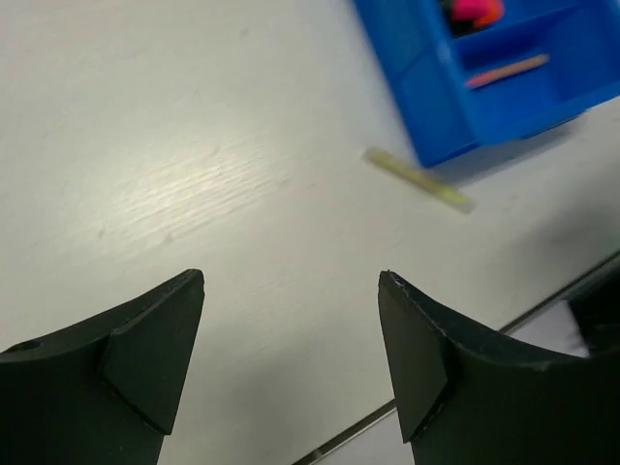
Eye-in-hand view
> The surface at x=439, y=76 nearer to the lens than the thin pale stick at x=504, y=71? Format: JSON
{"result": true}
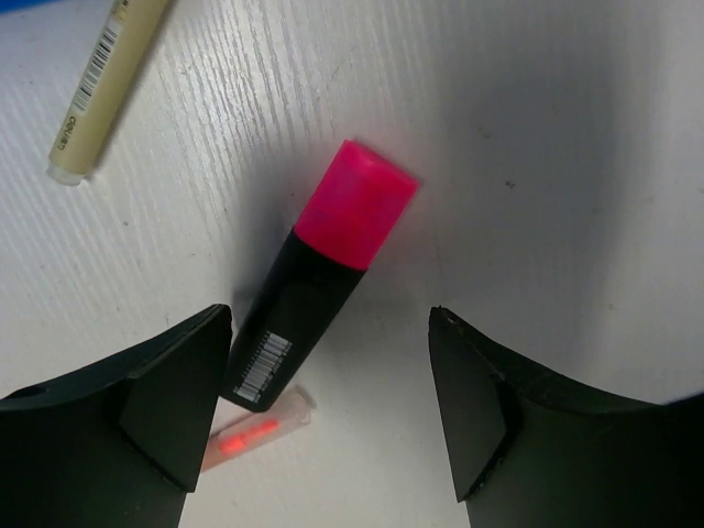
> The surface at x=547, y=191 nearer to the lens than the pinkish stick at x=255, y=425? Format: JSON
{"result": true}
